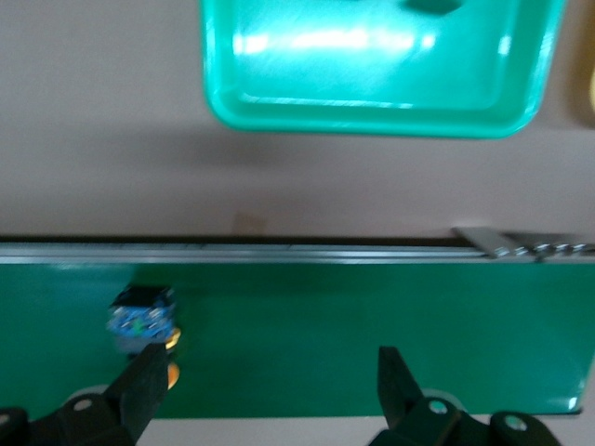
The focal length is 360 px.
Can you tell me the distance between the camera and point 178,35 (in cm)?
26.8

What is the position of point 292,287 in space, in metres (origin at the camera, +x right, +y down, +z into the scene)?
(-0.006, 0.047, 0.266)

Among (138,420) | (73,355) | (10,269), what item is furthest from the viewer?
(73,355)

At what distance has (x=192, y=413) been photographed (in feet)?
0.994

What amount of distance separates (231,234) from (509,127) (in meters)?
0.245

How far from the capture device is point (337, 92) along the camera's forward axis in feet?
0.937

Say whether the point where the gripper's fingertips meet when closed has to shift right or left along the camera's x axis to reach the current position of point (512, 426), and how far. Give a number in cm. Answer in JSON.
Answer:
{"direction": "right", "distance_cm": 6.7}

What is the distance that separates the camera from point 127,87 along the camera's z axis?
0.280 m

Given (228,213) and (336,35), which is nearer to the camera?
(336,35)

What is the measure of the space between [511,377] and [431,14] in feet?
0.995

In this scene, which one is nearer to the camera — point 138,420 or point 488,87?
point 138,420

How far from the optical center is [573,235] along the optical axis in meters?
0.335

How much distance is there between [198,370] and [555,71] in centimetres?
37.3

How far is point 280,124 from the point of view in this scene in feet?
0.891

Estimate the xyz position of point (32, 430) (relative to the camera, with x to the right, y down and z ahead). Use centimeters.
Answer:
(-7.6, 5.8, 10.1)

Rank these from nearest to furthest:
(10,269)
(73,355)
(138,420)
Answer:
1. (138,420)
2. (10,269)
3. (73,355)

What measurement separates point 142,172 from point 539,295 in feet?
1.106

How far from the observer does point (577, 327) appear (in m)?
0.294

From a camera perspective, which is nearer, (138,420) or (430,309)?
(138,420)

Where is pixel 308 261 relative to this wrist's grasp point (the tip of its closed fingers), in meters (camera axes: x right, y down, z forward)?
(0.017, -0.033, 0.096)

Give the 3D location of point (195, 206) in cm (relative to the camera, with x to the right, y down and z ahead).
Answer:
(-9.1, -1.6, 31.5)

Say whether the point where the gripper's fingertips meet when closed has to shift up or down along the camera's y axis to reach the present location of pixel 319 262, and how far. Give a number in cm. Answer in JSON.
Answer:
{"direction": "up", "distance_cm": 3.2}

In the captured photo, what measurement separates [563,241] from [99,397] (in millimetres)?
387

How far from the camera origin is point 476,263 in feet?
0.871

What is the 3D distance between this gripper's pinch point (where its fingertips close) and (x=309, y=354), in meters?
0.131

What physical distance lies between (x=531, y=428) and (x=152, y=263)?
0.766ft

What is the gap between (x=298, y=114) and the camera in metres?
0.278
